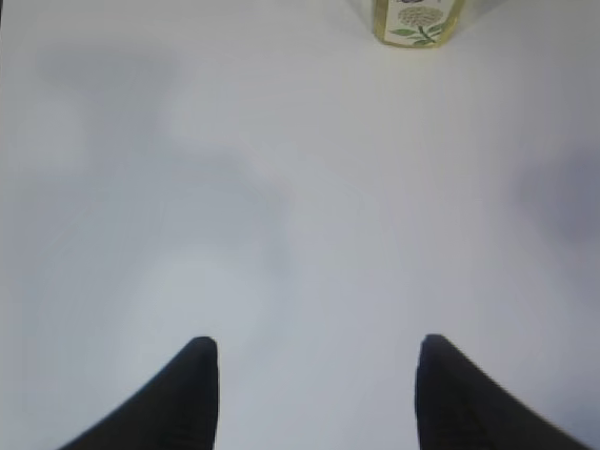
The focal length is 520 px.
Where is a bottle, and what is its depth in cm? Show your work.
Pixel: (405, 23)
Edges: (374, 24), (456, 24)
Size in the image = 456 - 374 = 82 px
Actual size ≈ 5.6 cm
Distance = focal length · actual size / size in the image = 520 · 5.6 / 82 = 35.5 cm
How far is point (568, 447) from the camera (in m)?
0.075
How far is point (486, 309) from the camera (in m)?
0.364
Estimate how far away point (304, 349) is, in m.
0.371
